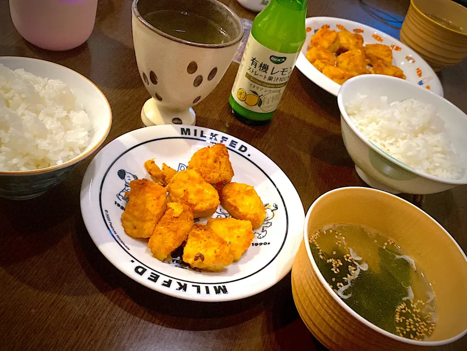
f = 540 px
**Question:** Which of the plate with orange pattern at pixel (370, 36) or the fried chicken nugget at pixel (170, 230) is the shorter distance from the camera?
**Answer:** the fried chicken nugget

**Question:** Could you work out the distance between point (96, 212) and the pile of fried chicken at pixel (191, 205)?
**Answer:** 75 millimetres

**Question:** i need the depth for the pile of fried chicken at pixel (191, 205)
**Answer:** 421 millimetres

**Question:** What is the depth value of point (463, 216)?
**Answer:** 558 millimetres

